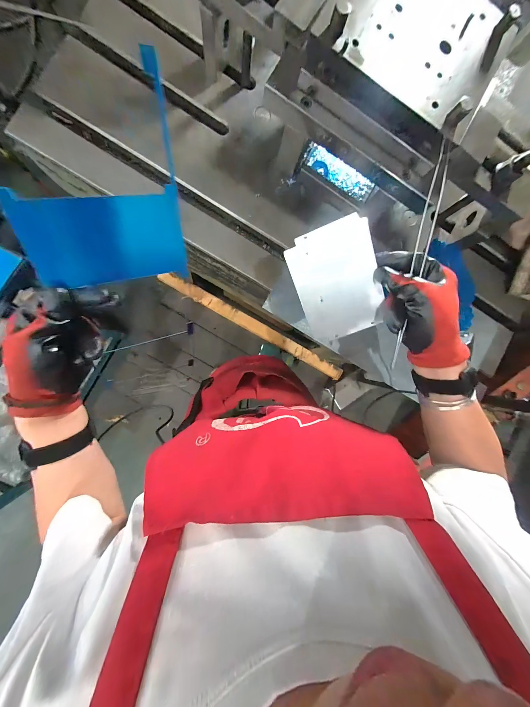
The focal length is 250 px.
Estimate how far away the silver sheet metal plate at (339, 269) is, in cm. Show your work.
Opposite edges: (321, 226), (359, 331)
Physical span ≈ 14.0 cm
Apparent span = √((359 − 321)² + (331 − 226)²) = 112 px
Distance from the camera = focal length × physical span ÷ apparent span = 250 × 14.0 ÷ 112 = 31.2 cm
